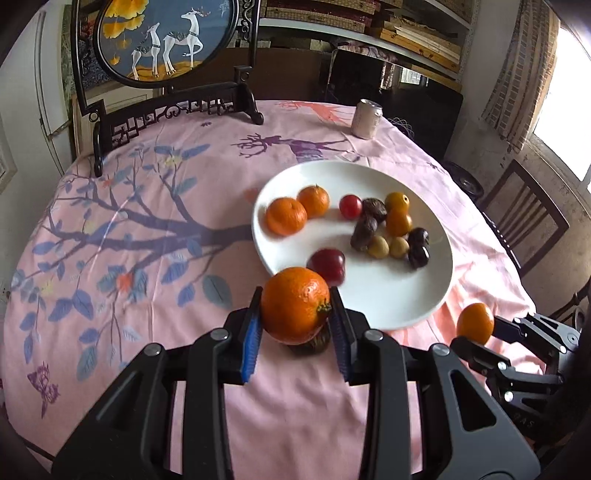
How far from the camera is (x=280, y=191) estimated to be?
0.927 ft

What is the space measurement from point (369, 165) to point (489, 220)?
697 mm

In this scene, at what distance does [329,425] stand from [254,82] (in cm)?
125.7

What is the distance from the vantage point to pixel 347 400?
6.21 inches

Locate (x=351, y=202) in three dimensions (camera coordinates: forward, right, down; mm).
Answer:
(279, 70, -40)

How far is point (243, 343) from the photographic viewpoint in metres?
0.075

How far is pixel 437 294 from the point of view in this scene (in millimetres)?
210

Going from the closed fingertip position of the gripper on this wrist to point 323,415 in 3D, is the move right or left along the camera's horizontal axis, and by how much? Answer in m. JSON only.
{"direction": "right", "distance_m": 0.024}

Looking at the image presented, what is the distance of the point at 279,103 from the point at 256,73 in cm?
55.8

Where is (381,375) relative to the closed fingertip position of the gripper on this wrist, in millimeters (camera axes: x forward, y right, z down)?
(-76, 26, 8)

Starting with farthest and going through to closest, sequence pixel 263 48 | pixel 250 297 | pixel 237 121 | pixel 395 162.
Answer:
pixel 263 48, pixel 237 121, pixel 395 162, pixel 250 297

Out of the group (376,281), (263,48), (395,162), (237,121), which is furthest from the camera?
(263,48)

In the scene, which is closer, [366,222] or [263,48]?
[366,222]

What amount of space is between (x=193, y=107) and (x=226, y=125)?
0.313ft

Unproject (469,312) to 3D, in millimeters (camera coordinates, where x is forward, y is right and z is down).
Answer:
(133, 138, 62)

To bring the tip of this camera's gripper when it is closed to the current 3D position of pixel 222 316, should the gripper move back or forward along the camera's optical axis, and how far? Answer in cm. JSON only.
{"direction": "forward", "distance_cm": 6.5}

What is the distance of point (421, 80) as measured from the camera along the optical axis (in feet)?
3.158

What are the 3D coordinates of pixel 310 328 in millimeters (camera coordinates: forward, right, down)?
(95, 7, 42)

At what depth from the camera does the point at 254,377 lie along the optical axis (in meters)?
0.164

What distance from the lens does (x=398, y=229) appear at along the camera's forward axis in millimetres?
269

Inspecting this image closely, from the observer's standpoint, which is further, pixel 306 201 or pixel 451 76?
pixel 451 76

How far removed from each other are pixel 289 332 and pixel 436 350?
0.062 meters

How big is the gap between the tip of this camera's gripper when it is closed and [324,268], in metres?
0.077

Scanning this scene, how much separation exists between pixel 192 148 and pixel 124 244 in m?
0.225

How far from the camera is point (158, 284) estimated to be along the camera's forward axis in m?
0.203

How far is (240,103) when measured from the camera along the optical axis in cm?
47.9

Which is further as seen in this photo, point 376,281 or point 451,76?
point 451,76
